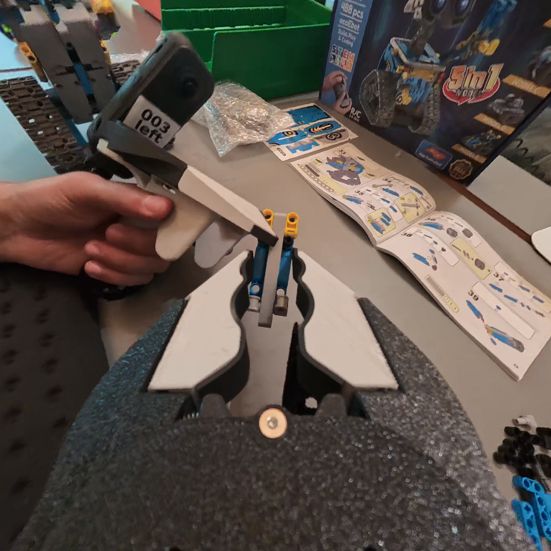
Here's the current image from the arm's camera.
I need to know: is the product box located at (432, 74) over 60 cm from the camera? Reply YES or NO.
NO

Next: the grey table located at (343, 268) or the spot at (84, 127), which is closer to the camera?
the grey table located at (343, 268)

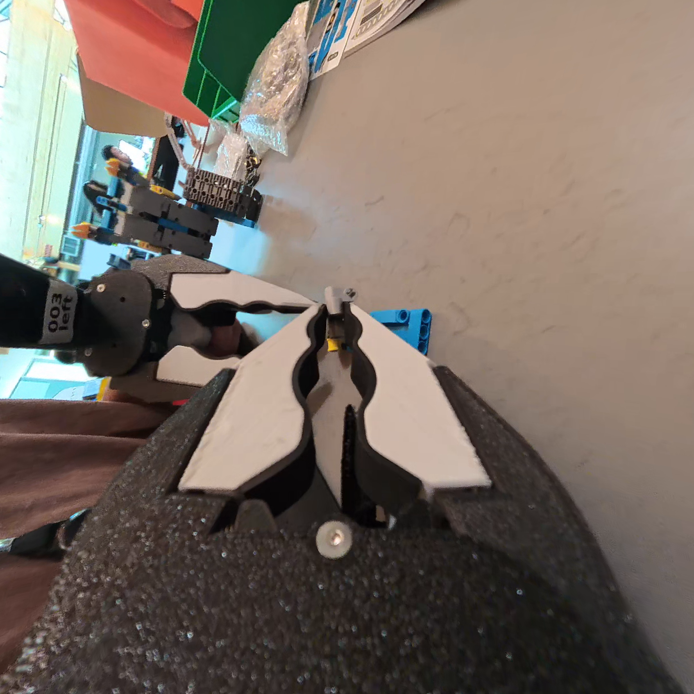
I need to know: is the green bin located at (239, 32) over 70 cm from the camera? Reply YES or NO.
NO

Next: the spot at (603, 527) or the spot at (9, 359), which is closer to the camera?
the spot at (603, 527)

